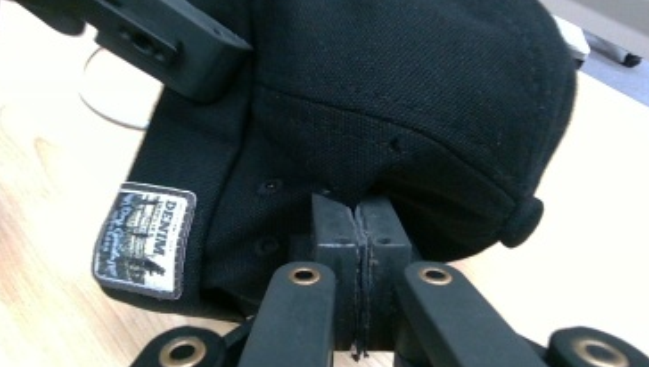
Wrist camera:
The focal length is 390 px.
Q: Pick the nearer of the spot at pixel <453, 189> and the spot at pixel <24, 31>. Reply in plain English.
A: That's the spot at pixel <453, 189>.
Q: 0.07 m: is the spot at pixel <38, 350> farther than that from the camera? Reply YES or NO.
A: YES
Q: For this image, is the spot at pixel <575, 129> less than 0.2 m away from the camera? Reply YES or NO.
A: NO
